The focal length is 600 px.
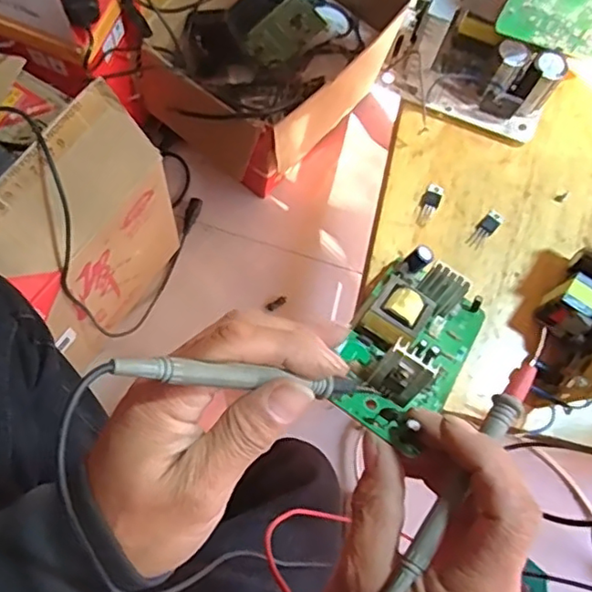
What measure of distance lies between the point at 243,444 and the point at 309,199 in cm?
79.9

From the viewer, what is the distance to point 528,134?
42.0cm

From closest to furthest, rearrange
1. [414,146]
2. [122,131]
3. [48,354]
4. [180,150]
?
[414,146]
[48,354]
[122,131]
[180,150]

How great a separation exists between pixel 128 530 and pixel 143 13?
2.589ft

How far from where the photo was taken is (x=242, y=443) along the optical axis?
243 millimetres

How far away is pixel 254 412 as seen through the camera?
24.5 cm

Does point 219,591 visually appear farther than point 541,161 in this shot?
Yes

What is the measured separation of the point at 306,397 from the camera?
0.805ft

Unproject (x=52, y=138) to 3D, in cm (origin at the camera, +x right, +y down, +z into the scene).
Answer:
(-24.8, -15.9, 59.6)

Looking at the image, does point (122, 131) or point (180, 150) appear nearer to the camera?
point (122, 131)

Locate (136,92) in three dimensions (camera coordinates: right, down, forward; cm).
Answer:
(-24.3, -30.5, 90.3)

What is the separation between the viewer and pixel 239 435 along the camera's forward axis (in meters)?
0.24

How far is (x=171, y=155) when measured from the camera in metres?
1.01

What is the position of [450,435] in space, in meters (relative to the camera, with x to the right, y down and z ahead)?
(0.066, 0.061, 0.263)

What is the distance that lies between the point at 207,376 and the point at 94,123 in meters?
0.48

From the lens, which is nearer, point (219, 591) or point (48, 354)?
point (219, 591)

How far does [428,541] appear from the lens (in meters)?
0.26

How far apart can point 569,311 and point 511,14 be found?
0.17 m

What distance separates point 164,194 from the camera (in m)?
0.77

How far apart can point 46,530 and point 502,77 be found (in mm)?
367

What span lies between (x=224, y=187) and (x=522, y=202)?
0.66 meters

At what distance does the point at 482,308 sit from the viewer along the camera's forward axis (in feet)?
1.26

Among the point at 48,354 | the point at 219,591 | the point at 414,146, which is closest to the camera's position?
the point at 414,146
